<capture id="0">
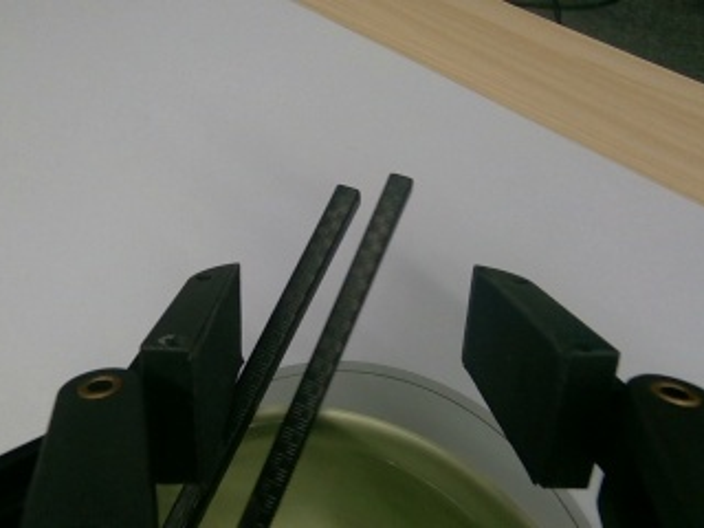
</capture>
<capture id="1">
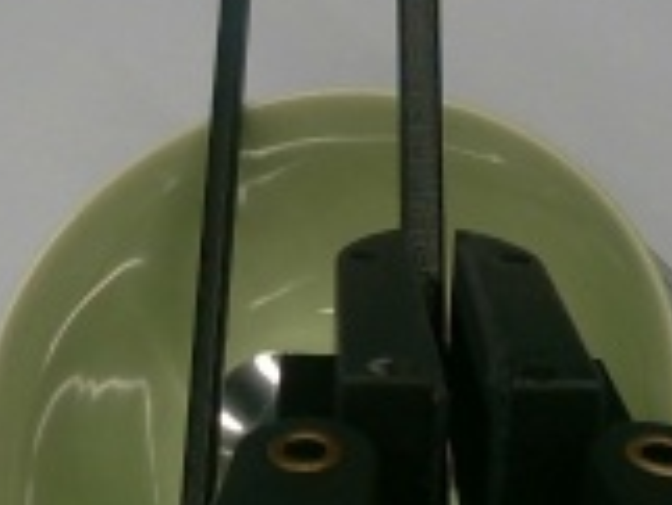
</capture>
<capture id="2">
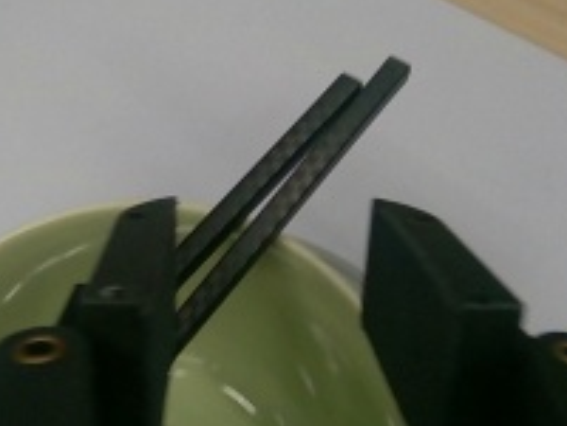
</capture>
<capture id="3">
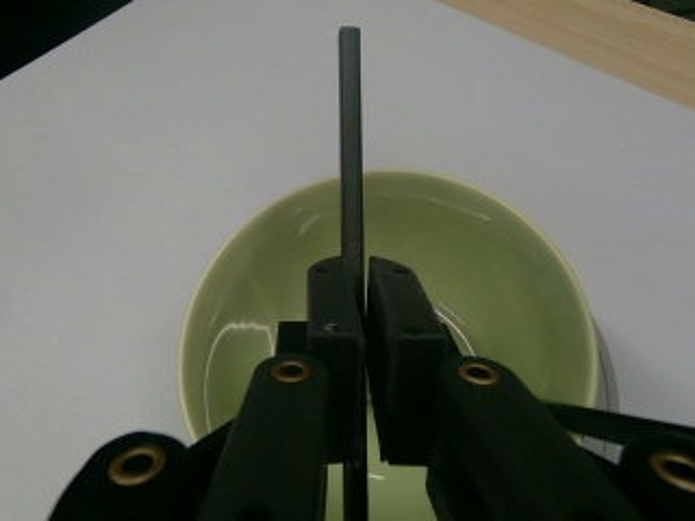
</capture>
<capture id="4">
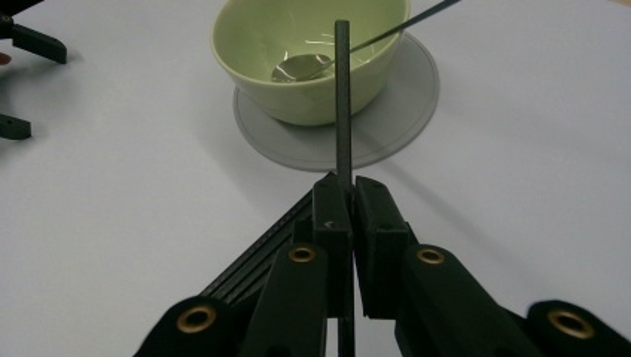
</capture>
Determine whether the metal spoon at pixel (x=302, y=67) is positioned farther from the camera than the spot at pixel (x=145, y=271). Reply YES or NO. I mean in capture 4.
YES
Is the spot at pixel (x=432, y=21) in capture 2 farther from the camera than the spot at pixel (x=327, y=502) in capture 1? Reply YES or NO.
YES
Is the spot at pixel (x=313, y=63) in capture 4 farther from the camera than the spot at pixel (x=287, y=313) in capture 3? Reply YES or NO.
YES
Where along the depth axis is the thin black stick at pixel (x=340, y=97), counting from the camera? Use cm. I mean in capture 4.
approx. 11.4 centimetres
